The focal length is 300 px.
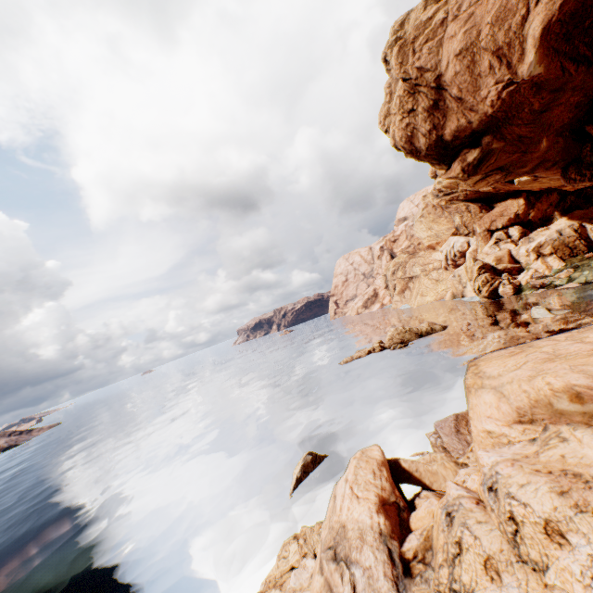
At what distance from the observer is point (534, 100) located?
23.1 meters

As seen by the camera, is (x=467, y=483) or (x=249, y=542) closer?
(x=467, y=483)

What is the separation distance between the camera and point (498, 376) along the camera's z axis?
694 cm

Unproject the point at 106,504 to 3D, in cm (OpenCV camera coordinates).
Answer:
(-1776, 1940, 2766)

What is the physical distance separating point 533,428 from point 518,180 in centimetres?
5372

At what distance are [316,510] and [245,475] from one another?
8.86 m

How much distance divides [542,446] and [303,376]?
145 ft

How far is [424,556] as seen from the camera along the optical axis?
21.4ft

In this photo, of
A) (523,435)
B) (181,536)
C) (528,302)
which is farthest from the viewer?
(528,302)

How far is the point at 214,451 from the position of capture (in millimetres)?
30656

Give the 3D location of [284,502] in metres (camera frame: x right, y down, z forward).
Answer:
(-0.71, 12.68, 18.23)

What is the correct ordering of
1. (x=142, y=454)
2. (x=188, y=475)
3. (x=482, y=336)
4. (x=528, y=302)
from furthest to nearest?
(x=528, y=302) → (x=142, y=454) → (x=482, y=336) → (x=188, y=475)

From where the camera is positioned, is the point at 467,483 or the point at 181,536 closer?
the point at 467,483

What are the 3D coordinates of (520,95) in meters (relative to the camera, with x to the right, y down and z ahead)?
(17.38, -15.58, 23.03)

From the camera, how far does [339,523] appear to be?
7625 mm

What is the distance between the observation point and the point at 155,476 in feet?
98.0

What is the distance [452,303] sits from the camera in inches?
2530

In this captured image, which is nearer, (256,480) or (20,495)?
(256,480)

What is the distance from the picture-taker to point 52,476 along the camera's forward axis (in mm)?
44656

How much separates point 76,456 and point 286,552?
5854 centimetres

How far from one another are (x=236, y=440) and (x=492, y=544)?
3030 cm

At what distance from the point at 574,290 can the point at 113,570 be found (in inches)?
2213

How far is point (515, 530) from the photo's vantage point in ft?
15.8
